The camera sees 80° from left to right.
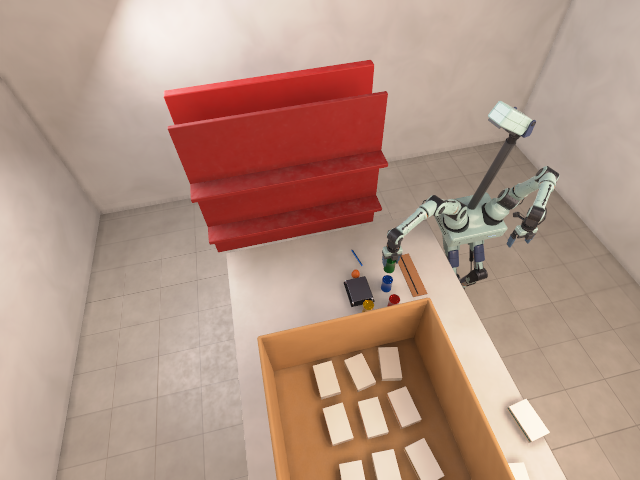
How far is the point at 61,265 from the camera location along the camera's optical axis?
2.88m

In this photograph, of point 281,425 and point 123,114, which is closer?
point 281,425

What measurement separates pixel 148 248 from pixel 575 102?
394.6 centimetres

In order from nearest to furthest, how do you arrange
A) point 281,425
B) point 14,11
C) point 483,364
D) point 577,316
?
point 281,425 < point 483,364 < point 14,11 < point 577,316

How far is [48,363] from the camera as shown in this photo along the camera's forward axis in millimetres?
2500

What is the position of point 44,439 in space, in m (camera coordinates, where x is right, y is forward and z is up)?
(-1.671, 2.320, -1.210)

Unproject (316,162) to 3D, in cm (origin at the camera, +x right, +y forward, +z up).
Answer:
(-1.9, 207.4, 42.0)

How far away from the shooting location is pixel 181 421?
2529 millimetres

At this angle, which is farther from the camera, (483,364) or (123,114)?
(123,114)

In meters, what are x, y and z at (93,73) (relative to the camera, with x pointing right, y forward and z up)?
(-1.613, 2.725, 1.186)

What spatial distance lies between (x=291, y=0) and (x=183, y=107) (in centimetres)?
130.0

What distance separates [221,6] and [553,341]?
3.32 meters

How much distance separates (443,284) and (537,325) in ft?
3.72

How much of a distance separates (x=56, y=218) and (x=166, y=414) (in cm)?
170.6

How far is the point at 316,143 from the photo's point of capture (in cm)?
198.5

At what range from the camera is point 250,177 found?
6.618 ft

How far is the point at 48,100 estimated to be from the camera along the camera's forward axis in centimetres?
279.6

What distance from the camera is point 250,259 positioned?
2.43 metres

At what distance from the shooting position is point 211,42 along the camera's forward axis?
2.75 metres

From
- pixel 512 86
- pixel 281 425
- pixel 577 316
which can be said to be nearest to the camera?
pixel 281 425

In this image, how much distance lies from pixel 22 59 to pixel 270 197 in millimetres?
1988

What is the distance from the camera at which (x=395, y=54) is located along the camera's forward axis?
10.294ft

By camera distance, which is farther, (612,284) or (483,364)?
(612,284)
